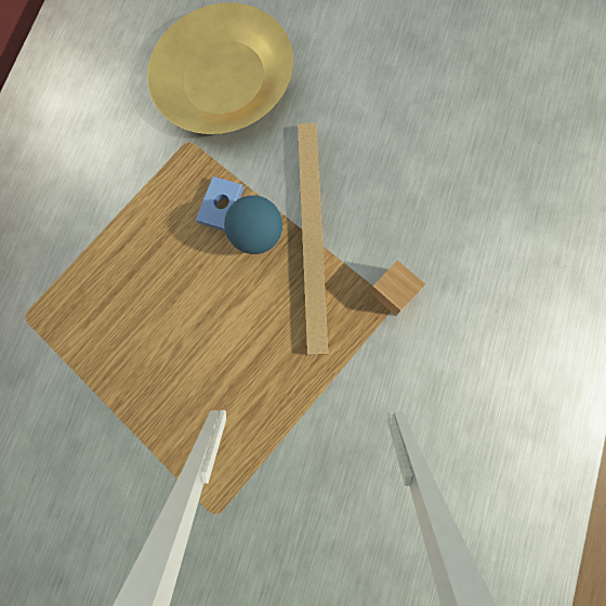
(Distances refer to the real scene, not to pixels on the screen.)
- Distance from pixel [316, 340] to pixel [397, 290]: 104 millimetres
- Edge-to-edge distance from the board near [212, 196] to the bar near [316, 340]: 73 millimetres
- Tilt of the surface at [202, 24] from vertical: 63 deg
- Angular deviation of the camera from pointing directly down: 12 deg
